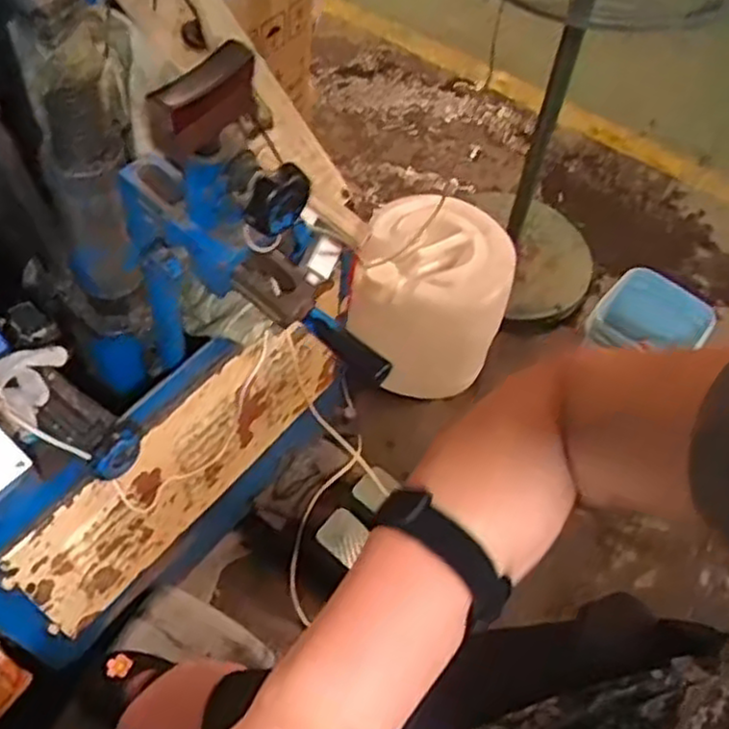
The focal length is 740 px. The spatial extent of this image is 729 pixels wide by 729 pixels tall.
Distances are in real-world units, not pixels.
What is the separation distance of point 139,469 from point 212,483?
0.22 metres

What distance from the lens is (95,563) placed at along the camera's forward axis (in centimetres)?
95.2

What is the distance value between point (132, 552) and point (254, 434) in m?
0.25

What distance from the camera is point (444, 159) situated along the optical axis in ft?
7.24

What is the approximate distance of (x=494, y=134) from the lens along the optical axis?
92.47 inches

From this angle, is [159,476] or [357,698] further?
[159,476]

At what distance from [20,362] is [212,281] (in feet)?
1.11

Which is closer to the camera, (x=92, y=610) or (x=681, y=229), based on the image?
(x=92, y=610)

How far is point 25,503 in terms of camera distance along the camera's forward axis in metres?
0.77

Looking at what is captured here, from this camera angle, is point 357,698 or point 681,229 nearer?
point 357,698

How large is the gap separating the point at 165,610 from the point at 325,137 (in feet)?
5.26

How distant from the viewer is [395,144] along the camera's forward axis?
2201 millimetres

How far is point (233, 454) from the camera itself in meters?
1.12

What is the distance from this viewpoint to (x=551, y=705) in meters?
0.49

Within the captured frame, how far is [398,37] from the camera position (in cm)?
256.9

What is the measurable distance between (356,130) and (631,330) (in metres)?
1.11

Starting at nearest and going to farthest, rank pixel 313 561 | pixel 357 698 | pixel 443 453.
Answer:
1. pixel 357 698
2. pixel 443 453
3. pixel 313 561

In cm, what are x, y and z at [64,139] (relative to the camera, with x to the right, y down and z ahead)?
(-26.9, -20.1, 66.6)

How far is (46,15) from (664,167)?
6.951 feet

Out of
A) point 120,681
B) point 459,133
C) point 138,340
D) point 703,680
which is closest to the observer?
point 703,680

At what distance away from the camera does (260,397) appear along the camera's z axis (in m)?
1.09

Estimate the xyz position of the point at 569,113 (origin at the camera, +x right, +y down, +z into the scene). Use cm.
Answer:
(62.4, -76.2, 225.8)

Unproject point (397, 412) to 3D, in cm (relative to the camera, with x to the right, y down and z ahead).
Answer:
(7.1, 10.2, 159.5)
